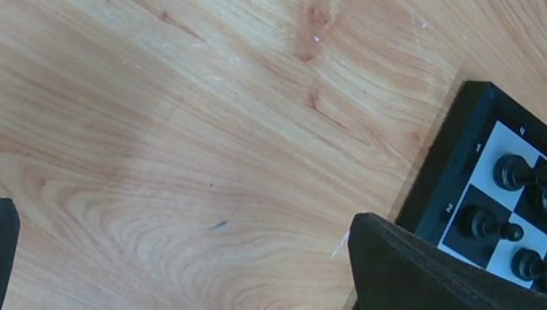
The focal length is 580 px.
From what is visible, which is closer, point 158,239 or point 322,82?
point 158,239

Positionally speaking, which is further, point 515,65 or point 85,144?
point 515,65

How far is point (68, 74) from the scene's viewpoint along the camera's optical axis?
0.211 meters

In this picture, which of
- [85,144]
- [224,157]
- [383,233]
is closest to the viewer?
[383,233]

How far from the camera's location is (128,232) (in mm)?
228

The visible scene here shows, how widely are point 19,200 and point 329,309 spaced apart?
5.86 inches

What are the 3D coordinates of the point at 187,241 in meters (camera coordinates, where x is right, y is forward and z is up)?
(-0.036, 0.241, -0.036)

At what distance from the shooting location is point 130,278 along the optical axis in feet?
0.755

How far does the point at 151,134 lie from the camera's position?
229 millimetres

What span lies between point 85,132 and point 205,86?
0.173 feet

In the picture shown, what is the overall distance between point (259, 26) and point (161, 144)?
0.066 metres

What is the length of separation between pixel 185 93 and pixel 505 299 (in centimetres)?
16.4

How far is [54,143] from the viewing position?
0.211 metres

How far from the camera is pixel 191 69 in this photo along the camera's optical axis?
0.235m

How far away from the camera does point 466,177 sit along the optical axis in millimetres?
286

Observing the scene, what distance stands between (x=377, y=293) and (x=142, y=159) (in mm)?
126

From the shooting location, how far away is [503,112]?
0.292m

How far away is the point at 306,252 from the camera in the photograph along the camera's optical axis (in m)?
0.268

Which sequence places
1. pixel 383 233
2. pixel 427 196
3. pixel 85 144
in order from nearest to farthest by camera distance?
pixel 383 233
pixel 85 144
pixel 427 196

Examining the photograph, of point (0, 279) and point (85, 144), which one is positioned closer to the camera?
point (0, 279)

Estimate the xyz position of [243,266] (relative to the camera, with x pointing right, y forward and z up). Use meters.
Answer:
(-0.014, 0.254, -0.048)

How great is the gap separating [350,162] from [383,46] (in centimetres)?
5.5

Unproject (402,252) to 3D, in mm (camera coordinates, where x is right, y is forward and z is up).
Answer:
(24, 118, -19)
